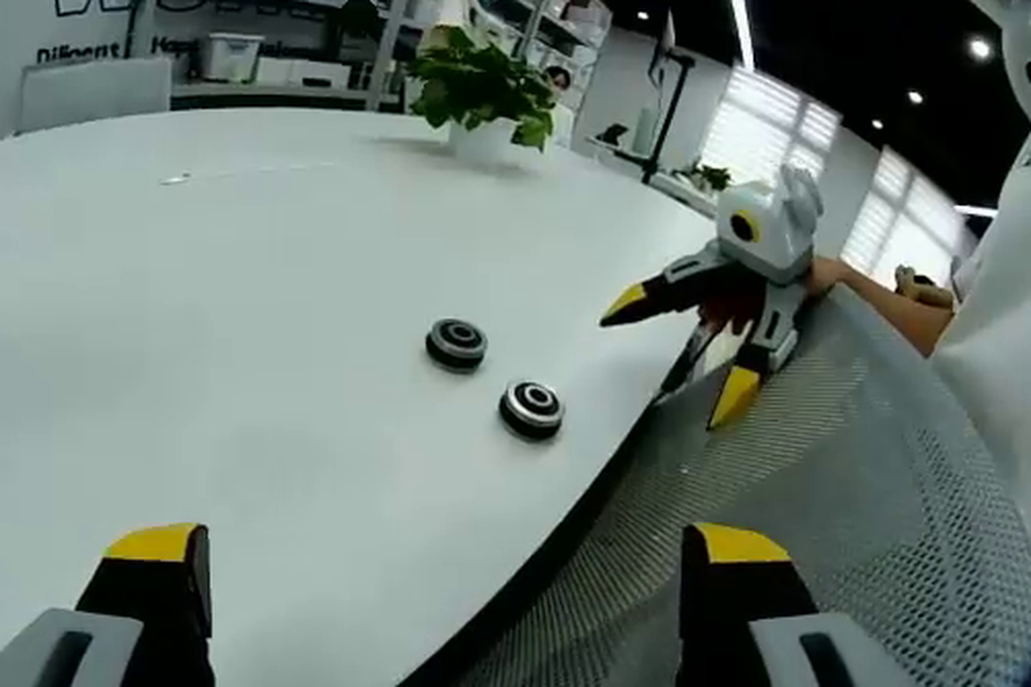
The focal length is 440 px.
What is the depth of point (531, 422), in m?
0.26
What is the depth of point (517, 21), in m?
3.25
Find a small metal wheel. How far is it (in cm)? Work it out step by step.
Location: (457, 344)
Opposite edges: (431, 332), (482, 358)
Size in pixels = sqrt((482 - 431)^2 + (358 - 332)^2) = 57 px
Actual size ≈ 4.0 cm
Distance = focal length * actual size / size in pixels = 440 * 4.0 / 57 = 30.9 cm
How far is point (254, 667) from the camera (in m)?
0.12
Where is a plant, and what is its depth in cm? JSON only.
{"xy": [476, 87], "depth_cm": 82.0}
